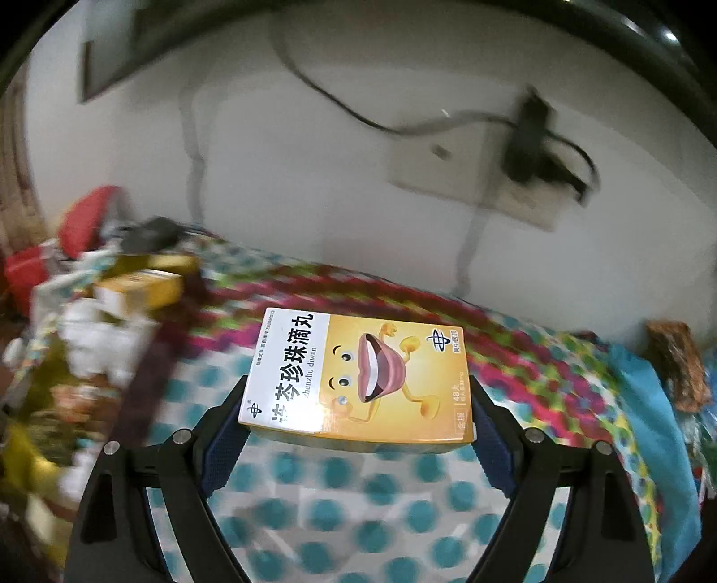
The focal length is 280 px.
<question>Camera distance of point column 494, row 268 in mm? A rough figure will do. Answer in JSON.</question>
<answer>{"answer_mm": 278}</answer>
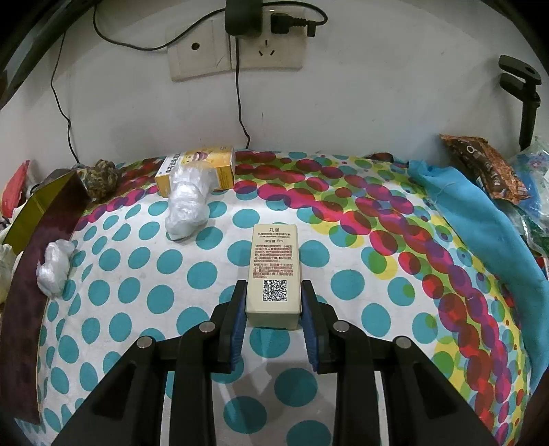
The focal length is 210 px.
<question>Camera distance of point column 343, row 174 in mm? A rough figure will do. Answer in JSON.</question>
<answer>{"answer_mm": 235}</answer>
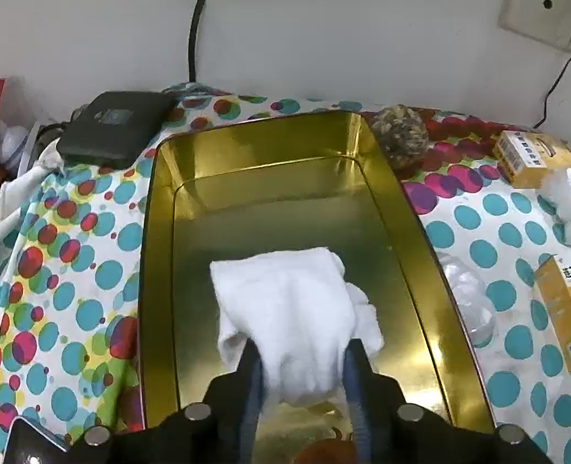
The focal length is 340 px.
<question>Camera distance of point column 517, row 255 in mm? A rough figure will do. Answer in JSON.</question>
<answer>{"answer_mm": 224}</answer>
